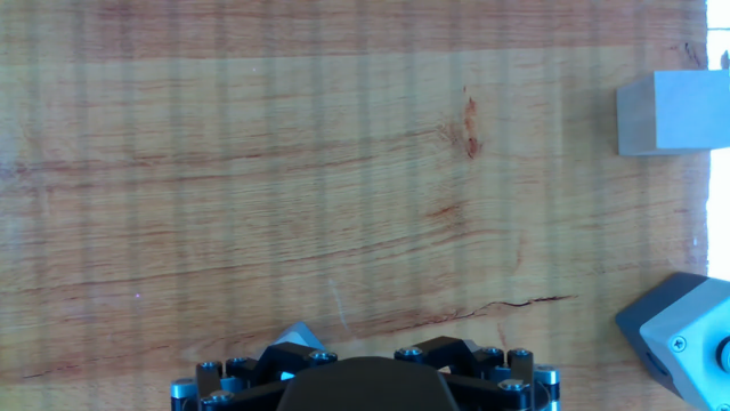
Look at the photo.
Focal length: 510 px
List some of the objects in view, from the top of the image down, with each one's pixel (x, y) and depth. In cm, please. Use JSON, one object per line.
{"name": "light blue block", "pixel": [671, 112], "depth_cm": 38.9}
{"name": "gray and black device", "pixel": [679, 330], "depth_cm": 36.9}

